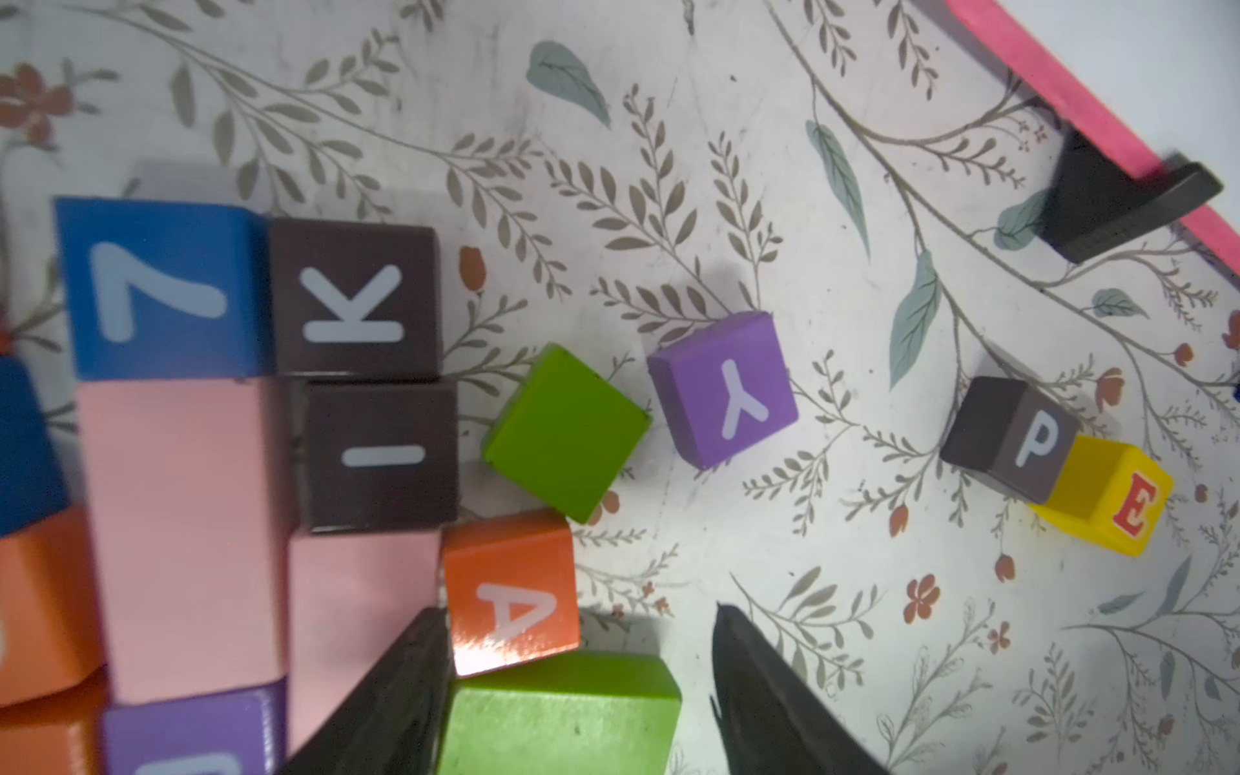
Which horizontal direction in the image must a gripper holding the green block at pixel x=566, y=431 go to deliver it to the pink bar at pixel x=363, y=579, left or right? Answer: left
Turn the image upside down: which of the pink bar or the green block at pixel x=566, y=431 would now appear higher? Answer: the pink bar
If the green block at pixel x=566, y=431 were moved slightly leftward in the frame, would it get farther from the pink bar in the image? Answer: no
